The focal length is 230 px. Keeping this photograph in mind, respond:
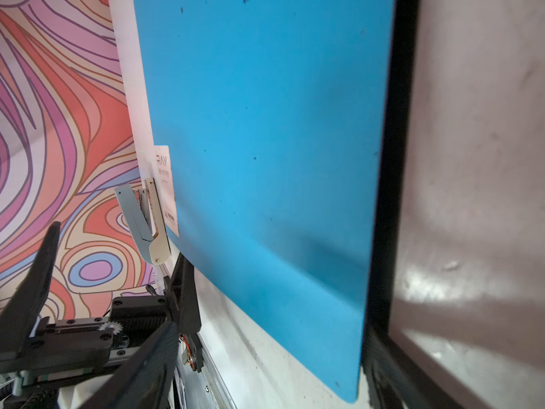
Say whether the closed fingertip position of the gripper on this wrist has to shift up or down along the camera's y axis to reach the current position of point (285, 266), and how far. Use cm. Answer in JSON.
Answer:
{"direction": "up", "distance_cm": 2.1}

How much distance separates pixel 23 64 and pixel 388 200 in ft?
2.25

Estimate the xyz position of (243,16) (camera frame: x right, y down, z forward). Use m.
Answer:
(-0.012, -0.075, 0.096)

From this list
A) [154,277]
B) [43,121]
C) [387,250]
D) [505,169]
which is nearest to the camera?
[505,169]

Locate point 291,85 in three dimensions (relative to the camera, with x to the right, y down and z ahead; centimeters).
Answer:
(0.7, -4.2, 8.6)

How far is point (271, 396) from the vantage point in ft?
0.66

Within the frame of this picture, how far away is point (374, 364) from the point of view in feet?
0.27

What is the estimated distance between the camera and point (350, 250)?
90 millimetres

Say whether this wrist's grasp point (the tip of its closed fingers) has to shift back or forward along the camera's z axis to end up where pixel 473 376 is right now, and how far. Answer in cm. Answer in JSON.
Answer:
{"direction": "back", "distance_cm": 2.0}

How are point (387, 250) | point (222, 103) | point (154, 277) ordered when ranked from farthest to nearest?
point (154, 277)
point (222, 103)
point (387, 250)

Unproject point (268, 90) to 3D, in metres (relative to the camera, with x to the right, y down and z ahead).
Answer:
(-0.002, -0.045, 0.095)

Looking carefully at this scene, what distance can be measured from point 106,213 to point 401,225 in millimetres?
708

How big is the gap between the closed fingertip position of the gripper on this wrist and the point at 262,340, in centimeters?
11.2

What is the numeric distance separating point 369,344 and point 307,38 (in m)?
0.10

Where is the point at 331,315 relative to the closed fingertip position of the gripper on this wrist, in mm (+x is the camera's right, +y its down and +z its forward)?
(31, -3, 10)

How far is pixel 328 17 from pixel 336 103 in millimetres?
24

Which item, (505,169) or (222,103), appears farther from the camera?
(222,103)

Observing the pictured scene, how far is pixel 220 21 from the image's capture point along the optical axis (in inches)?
4.29

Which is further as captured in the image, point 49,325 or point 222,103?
point 49,325

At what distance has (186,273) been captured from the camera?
0.22 meters

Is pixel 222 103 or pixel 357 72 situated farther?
pixel 222 103

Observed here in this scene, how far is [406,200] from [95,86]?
66.4cm

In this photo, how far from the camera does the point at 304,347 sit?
4.84 inches

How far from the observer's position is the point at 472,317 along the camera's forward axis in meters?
0.07

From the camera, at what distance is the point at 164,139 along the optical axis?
0.21 m

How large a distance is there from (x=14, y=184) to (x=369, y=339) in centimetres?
71.4

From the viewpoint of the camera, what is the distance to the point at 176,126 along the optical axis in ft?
0.58
